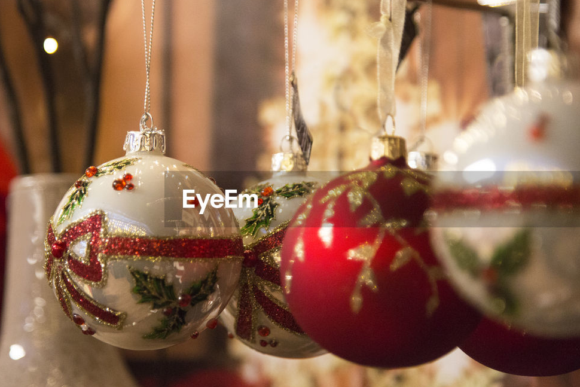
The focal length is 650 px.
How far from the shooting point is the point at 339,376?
1.01 meters

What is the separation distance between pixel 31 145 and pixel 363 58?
69cm

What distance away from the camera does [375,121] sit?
3.30 feet

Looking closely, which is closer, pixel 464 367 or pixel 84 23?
pixel 464 367

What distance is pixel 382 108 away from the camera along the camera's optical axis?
387mm

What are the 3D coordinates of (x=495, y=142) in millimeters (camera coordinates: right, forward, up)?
(83, 263, 21)

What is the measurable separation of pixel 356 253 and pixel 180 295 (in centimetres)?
13

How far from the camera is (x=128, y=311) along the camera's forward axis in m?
0.40

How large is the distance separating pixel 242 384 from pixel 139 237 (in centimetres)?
74

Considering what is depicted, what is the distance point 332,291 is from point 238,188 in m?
0.77

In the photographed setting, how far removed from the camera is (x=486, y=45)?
2.92ft

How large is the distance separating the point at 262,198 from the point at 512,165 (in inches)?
10.0

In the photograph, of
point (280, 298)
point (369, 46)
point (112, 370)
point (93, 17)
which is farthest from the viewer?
point (93, 17)

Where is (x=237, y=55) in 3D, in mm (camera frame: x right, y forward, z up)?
(-92, 1132, 238)

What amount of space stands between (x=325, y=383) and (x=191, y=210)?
68 centimetres

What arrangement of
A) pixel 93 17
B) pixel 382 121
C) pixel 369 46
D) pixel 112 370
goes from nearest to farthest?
pixel 382 121 < pixel 112 370 < pixel 369 46 < pixel 93 17

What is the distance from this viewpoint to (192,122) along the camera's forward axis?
1.14 m

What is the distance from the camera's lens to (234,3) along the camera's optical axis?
1137mm

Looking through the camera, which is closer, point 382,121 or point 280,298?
point 382,121

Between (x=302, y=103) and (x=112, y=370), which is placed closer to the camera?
(x=112, y=370)

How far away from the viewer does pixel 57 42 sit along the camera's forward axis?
1.26 meters

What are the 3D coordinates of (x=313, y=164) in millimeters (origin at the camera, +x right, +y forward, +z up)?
(37, 1034, 45)

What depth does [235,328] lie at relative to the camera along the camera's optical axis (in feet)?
1.63
